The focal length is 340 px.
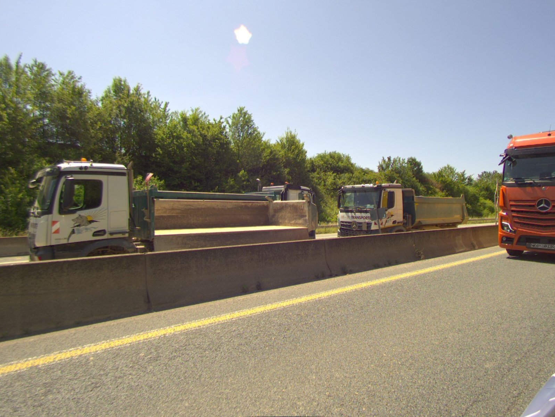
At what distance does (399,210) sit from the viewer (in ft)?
48.2

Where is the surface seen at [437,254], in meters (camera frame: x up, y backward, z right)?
(-1.41, -10.80, 5.09)

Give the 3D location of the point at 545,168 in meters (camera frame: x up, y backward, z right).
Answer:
(1.27, -11.11, 8.87)

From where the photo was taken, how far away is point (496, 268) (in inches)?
334

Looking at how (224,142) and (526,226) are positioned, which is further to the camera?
(224,142)

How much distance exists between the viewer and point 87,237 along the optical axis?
849 cm

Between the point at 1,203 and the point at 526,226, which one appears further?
the point at 1,203

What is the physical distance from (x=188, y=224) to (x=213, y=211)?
3.67ft

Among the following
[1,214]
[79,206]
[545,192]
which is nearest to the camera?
[79,206]

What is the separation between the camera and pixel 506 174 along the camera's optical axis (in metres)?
10.5

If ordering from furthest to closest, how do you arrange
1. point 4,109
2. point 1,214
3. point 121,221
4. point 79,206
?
point 4,109 → point 1,214 → point 121,221 → point 79,206

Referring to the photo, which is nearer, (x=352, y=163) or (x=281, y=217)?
(x=281, y=217)

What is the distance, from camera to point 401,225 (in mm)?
14650

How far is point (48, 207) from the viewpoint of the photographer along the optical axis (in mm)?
8084

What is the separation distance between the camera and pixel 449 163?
71.1 metres

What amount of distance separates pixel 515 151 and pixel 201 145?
2838cm

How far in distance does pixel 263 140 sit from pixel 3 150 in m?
26.3

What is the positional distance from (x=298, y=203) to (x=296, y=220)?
2.12 ft

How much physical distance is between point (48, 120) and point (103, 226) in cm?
2669

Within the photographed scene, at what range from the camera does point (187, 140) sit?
33431mm

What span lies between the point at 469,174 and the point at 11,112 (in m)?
81.6

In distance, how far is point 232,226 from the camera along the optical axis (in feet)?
44.0

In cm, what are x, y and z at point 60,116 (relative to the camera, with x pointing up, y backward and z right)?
(777, -3089, -1914)
